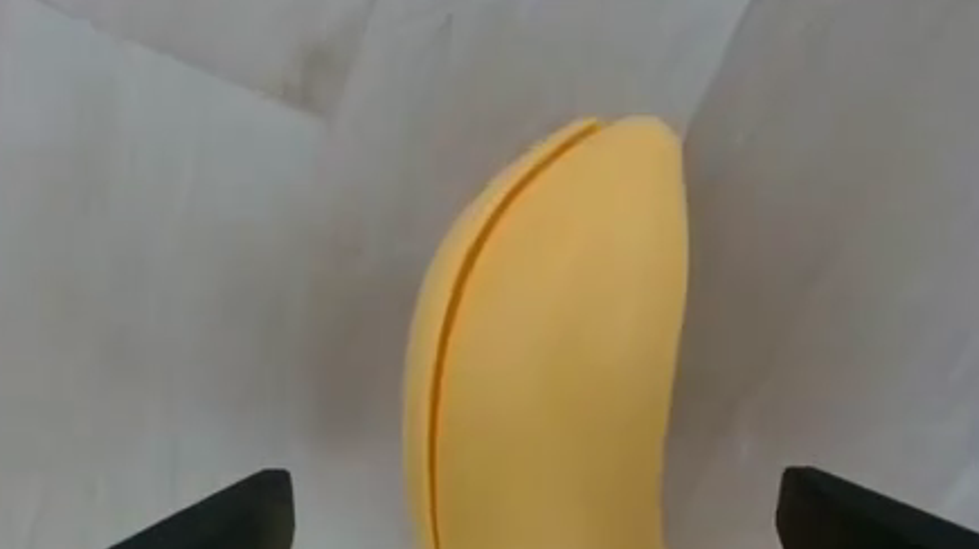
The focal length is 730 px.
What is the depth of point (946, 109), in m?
0.097
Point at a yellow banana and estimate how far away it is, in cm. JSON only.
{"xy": [552, 419], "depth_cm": 8.7}
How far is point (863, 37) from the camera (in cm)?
9.4
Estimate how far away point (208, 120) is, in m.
0.098
